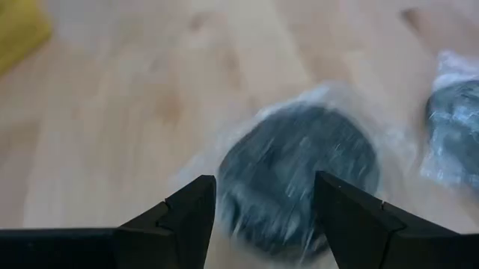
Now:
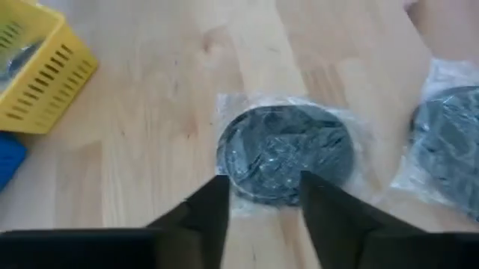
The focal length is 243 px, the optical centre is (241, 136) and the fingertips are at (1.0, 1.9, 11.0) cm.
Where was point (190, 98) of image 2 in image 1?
[171, 77]
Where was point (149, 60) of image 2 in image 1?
[122, 36]
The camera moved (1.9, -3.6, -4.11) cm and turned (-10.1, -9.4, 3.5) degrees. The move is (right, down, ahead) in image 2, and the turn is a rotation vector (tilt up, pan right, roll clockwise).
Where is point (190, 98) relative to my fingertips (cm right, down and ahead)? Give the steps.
In image 1: (171, 77)
Lens distortion: small
Corrected for the turn = (171, 77) rotated by (10.1, 9.4, -3.5) degrees = (205, 35)
Parallax in y = 35 - 98 = -63 px
Pixels from centre = 35 - 136 = -101 px
Depth = (focal length · move down - pixels from centre · move ahead) / parallax = (243 · (-3.6) - (-101) · (-4.11)) / (-63) = (-874.8 - 415.11) / (-63) = -1289.91 / (-63) = 20.5 cm
Right of the camera = (x - centre x) · depth / focal length = (190 - 241) · 20.5 / 243 = -4.3 cm
Down from the camera = (y - centre y) · depth / focal length = (98 - 136) · 20.5 / 243 = -3.2 cm
Offset = (right, down, depth) - fingertips = (-4.3, -3.2, 20.5) - (1.0, 1.9, 11.0) = (-5.3, -5.1, 9.5) cm
Between the fingers? no
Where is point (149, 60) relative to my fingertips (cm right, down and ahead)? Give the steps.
In image 1: (122, 36)
Lens distortion: small
Corrected for the turn = (122, 36) rotated by (10.1, 9.4, -3.5) degrees = (153, -3)
Parallax in y = -3 - 60 = -63 px
Pixels from centre = -3 - 136 = -139 px
Depth = (focal length · move down - pixels from centre · move ahead) / parallax = (243 · (-3.6) - (-139) · (-4.11)) / (-63) = (-874.8 - 571.29) / (-63) = -1446.09 / (-63) = 23.0 cm
Right of the camera = (x - centre x) · depth / focal length = (149 - 241) · 23.0 / 243 = -8.7 cm
Down from the camera = (y - centre y) · depth / focal length = (60 - 136) · 23.0 / 243 = -7.2 cm
Offset = (right, down, depth) - fingertips = (-8.7, -7.2, 23.0) - (1.0, 1.9, 11.0) = (-9.7, -9.1, 12.0) cm
Between the fingers? no
